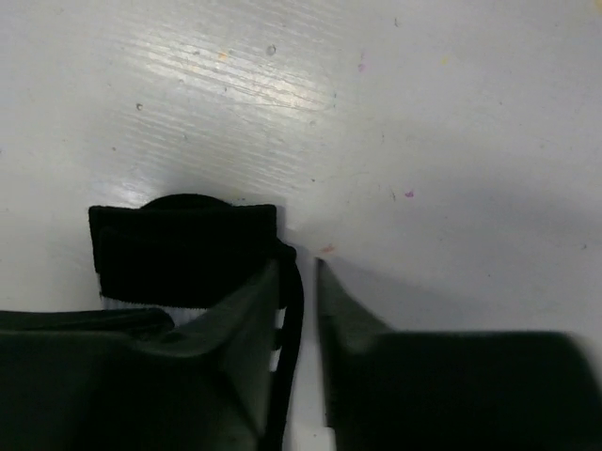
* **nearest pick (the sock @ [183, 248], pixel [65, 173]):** the sock @ [183, 248]
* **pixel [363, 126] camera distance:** 6.0 inches
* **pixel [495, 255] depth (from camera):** 6.1 inches
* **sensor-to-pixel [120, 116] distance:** 6.5 inches
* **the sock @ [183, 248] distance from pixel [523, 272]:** 5.5 inches
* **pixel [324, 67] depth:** 5.9 inches
